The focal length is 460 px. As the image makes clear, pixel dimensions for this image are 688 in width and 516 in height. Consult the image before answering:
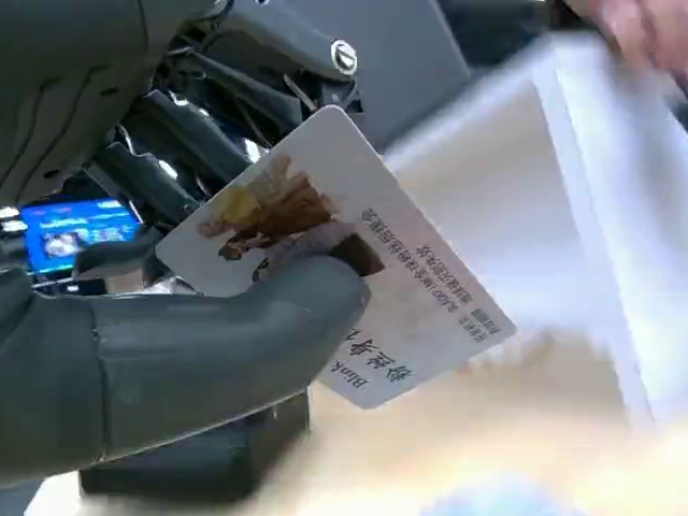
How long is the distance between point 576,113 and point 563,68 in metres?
0.028

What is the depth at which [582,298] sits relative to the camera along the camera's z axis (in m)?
0.479

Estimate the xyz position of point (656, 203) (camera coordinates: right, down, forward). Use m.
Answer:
(0.194, -0.034, 0.290)

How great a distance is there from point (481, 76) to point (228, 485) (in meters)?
0.328

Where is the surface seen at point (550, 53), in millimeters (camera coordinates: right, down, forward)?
(123, -122, 278)

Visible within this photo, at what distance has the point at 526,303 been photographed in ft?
1.774

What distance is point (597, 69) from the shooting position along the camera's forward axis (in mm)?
286

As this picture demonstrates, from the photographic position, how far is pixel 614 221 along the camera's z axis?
27.5 centimetres

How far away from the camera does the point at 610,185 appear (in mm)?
278

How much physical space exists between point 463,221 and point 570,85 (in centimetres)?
33.2

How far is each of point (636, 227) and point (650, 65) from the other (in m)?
0.103

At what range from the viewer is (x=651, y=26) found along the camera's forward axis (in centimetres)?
27.8

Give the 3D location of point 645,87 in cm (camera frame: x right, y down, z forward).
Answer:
(19.3, -10.9, 30.0)

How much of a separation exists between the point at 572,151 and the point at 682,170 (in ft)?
0.286

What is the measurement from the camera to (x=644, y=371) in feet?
0.874

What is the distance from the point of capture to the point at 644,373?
266 millimetres

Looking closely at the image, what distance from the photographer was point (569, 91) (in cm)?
27.6
